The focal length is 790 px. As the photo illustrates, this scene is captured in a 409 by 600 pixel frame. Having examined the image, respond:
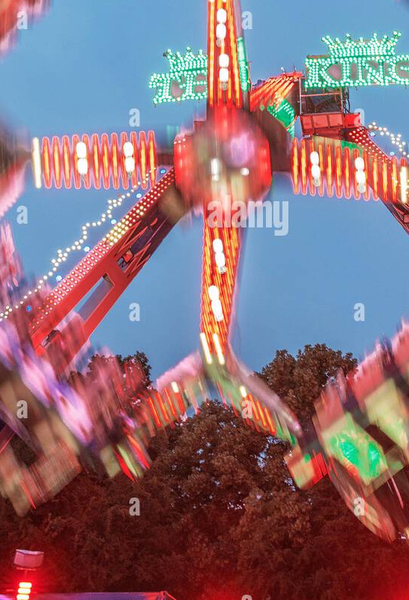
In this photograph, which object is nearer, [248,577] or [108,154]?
[108,154]

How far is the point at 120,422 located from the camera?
16102 mm

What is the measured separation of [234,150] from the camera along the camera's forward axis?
1478 cm

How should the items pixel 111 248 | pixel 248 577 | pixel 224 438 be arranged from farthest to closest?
pixel 224 438, pixel 248 577, pixel 111 248

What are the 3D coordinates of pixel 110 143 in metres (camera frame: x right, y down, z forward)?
(-1.77, -2.95, 14.91)

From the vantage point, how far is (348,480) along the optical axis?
16.7 m

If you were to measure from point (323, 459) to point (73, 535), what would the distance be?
13121 mm

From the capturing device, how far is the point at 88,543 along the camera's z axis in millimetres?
25619

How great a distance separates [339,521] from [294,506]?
1439 mm

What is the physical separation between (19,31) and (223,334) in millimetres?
6962

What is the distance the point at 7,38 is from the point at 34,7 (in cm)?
73

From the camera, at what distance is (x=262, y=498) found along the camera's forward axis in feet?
84.4

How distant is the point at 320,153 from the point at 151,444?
18.2m

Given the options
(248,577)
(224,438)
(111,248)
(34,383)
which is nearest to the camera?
(34,383)

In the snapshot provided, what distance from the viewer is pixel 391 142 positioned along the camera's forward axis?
16721 mm

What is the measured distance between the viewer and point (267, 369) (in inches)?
1180

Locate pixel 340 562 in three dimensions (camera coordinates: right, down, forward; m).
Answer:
(4.04, 7.76, 23.89)

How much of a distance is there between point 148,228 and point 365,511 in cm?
808

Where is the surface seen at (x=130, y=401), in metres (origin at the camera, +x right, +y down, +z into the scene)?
(-1.54, 2.12, 16.93)

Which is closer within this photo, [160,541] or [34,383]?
[34,383]

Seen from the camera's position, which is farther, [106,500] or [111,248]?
[106,500]

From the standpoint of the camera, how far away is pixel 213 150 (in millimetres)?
14866

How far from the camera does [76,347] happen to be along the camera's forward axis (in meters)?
16.1
